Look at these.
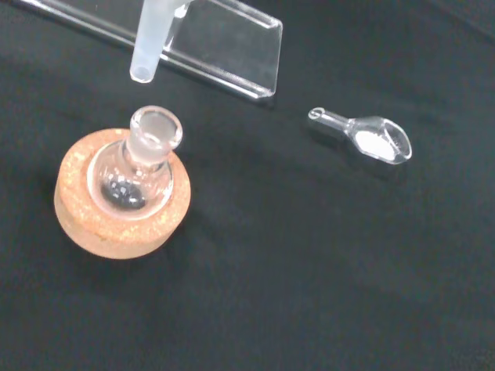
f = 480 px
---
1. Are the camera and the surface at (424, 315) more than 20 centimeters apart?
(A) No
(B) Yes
B
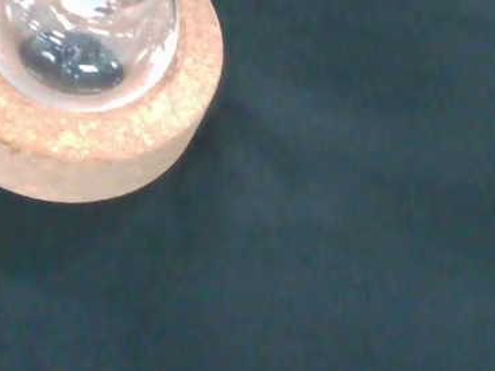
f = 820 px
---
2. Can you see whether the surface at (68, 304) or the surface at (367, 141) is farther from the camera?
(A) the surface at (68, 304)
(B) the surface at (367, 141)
B
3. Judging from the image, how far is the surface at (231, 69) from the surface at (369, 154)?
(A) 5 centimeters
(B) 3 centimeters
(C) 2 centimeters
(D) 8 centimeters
A
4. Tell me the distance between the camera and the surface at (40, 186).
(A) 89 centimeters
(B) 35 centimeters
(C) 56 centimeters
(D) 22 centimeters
D
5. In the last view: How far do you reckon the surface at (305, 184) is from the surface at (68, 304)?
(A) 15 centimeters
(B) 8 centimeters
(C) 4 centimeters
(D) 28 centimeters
B
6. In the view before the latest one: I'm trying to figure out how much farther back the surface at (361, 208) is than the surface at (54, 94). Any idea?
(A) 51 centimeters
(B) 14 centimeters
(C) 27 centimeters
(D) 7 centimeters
D
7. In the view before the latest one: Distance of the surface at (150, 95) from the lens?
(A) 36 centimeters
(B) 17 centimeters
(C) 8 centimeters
A
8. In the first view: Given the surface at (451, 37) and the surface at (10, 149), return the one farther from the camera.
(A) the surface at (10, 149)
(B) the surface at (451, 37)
B
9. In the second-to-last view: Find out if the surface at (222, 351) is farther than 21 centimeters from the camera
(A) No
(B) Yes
B
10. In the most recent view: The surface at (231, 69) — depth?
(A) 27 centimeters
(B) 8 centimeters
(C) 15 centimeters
A
